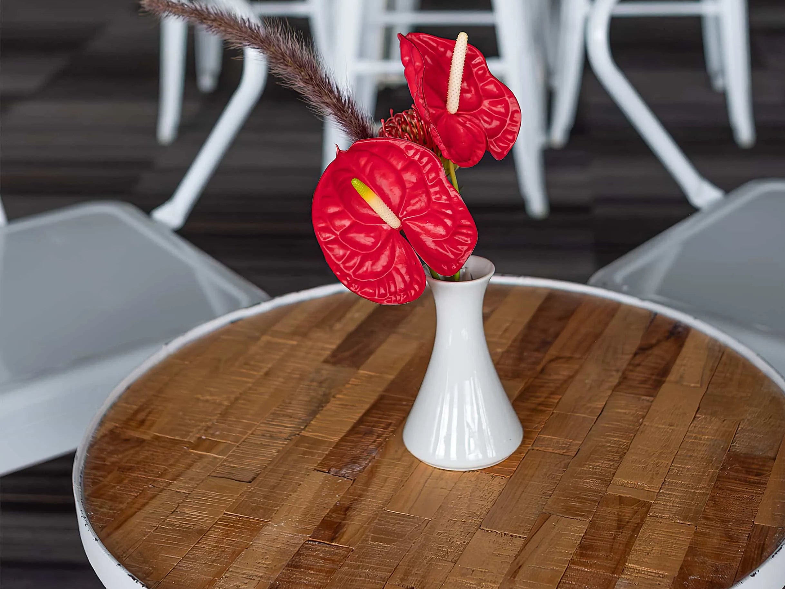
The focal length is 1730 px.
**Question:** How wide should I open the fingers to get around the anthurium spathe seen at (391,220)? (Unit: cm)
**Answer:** 12 centimeters

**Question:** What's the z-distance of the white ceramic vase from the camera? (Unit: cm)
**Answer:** 142 centimeters

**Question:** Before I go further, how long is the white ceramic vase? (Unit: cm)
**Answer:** 18 centimeters

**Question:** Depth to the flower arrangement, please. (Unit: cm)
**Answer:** 128 centimeters

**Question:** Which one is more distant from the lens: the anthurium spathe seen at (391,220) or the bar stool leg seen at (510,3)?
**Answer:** The bar stool leg

